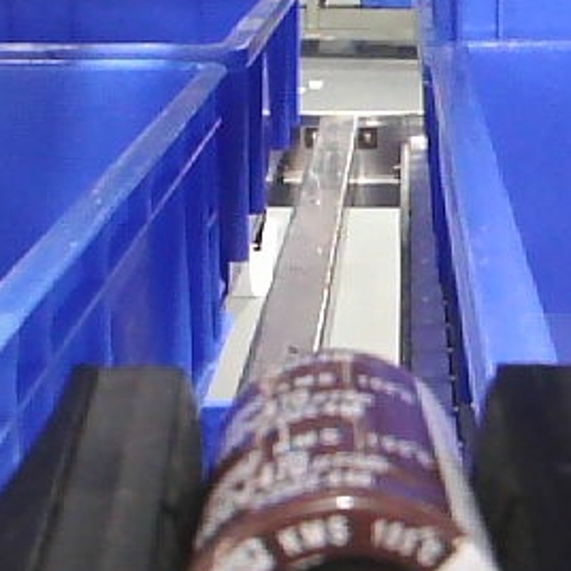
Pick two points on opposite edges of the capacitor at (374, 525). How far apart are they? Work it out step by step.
Physical size ≈ 2.5 cm
Endpoints: (197, 525), (482, 525)
Size in pixels = 482 − 197 = 285 px
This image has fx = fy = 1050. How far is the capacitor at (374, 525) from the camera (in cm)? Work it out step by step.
Distance = focal length × physical size ÷ size in pixels = 1050 × 2.5 ÷ 285 = 9.2 cm
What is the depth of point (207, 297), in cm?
57.2
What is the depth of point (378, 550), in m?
0.09
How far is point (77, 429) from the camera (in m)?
0.10
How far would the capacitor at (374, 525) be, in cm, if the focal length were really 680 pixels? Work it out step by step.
Distance = focal length × physical size ÷ size in pixels = 680 × 2.5 ÷ 285 = 6.0 cm
